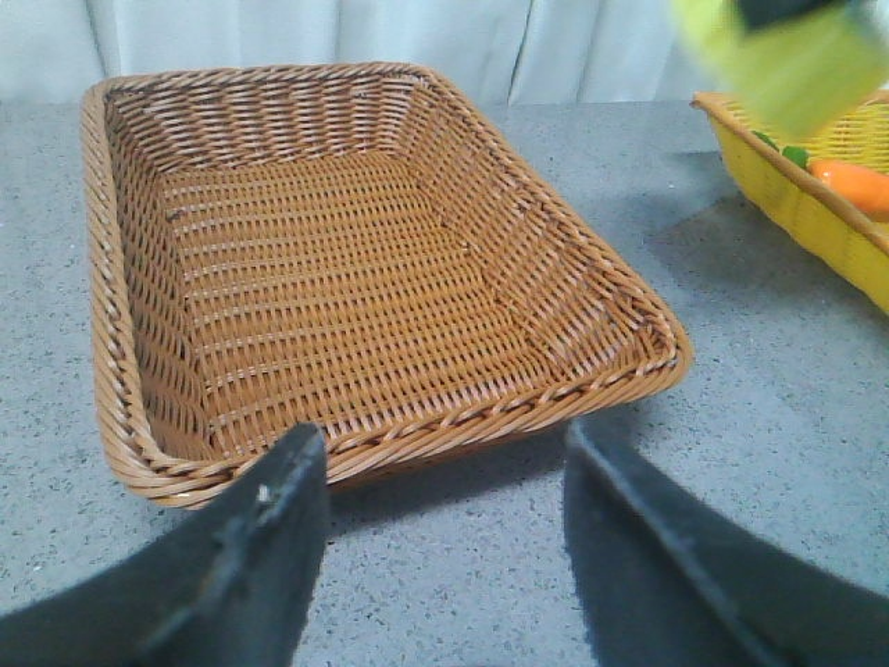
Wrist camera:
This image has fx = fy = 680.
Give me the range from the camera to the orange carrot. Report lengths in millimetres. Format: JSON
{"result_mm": 508}
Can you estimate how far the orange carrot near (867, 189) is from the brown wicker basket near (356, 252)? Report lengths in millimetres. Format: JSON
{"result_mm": 379}
